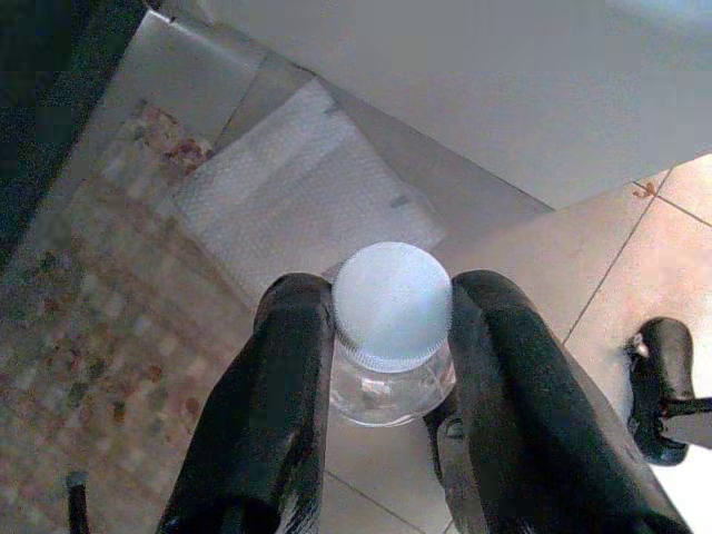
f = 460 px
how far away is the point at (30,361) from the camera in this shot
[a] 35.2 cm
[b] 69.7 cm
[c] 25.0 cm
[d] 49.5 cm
[b]
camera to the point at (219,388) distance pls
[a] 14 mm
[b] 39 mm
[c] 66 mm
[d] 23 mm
[c]
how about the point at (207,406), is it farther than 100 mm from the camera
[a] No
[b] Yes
[a]
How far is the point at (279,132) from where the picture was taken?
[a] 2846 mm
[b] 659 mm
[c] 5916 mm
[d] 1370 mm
[b]
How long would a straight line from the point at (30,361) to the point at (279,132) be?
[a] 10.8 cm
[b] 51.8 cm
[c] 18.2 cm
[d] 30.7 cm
[b]
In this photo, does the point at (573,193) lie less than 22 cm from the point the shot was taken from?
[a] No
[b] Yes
[a]
